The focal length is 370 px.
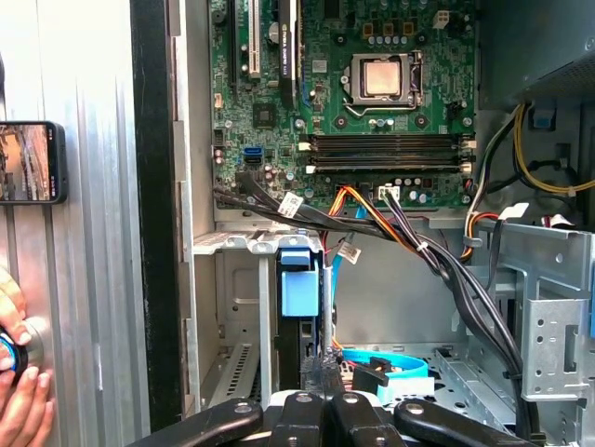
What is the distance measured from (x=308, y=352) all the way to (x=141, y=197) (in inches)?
5.11

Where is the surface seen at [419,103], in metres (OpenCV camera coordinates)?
(0.112, -0.113, 0.336)

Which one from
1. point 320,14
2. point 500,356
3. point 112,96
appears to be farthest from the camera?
point 112,96

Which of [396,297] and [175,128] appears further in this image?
[396,297]

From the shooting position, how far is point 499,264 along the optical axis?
30.0 cm

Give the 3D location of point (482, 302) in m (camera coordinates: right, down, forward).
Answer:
(0.137, 0.055, 0.270)

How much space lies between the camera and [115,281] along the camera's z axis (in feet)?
1.22

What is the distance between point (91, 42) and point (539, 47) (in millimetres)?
387

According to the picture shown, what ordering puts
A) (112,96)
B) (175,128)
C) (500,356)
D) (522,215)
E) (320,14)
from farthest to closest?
1. (112,96)
2. (320,14)
3. (522,215)
4. (500,356)
5. (175,128)

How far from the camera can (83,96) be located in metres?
0.36

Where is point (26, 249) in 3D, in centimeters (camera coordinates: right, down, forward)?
(-27.5, 2.2, 36.9)

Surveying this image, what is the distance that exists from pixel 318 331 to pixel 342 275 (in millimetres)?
155

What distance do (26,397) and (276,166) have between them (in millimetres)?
329

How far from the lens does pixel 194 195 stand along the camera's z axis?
290mm

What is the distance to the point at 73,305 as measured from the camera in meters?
0.38

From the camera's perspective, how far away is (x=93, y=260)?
371 millimetres

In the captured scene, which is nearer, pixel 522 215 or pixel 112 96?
pixel 522 215

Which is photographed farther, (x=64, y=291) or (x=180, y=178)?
(x=64, y=291)

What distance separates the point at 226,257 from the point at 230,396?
5.49 inches

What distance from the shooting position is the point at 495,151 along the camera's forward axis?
338 mm

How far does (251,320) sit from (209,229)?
10.4 cm

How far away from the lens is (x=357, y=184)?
33.7 centimetres

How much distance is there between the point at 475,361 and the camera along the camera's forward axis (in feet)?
1.14
